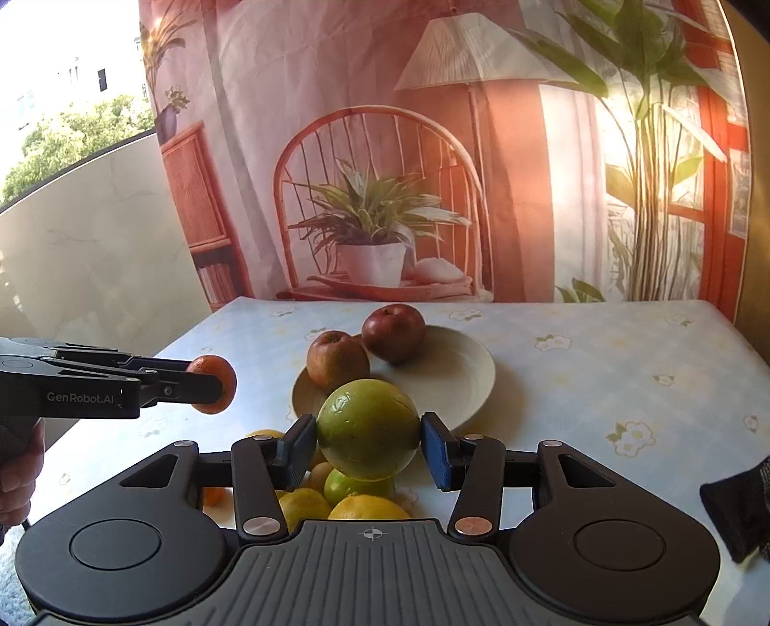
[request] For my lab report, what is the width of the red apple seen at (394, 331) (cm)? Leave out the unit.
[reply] 6.3
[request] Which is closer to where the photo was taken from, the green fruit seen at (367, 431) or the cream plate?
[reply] green fruit
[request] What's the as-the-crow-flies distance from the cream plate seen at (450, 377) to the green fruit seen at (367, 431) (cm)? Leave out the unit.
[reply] 23.1
